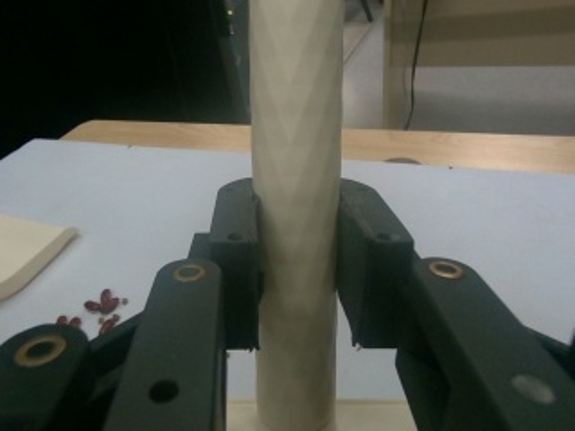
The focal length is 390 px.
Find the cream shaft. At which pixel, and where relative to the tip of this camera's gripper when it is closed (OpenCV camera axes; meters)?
[297,180], offset (0.000, -0.014, -0.027)

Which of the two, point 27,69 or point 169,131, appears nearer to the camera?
point 169,131

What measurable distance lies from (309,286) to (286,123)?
38 millimetres

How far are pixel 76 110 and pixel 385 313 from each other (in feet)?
3.773

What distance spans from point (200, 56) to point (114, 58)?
37.6 cm

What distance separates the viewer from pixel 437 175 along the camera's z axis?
37.7 centimetres

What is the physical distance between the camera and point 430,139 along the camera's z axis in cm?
45.9

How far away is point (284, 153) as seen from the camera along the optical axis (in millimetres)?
86

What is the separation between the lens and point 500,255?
0.961 ft

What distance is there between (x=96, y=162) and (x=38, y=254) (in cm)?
19.1

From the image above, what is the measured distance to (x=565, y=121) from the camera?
163.7 centimetres

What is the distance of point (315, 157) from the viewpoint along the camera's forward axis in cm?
8.6

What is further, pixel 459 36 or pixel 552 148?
pixel 459 36

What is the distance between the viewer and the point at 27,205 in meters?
0.445

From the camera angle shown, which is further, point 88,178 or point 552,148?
point 88,178

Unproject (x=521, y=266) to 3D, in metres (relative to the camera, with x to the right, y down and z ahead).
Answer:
(0.164, 0.036, 0.283)

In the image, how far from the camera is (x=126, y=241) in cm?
36.6

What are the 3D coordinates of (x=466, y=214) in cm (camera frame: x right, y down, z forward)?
(14.7, -0.1, 33.1)
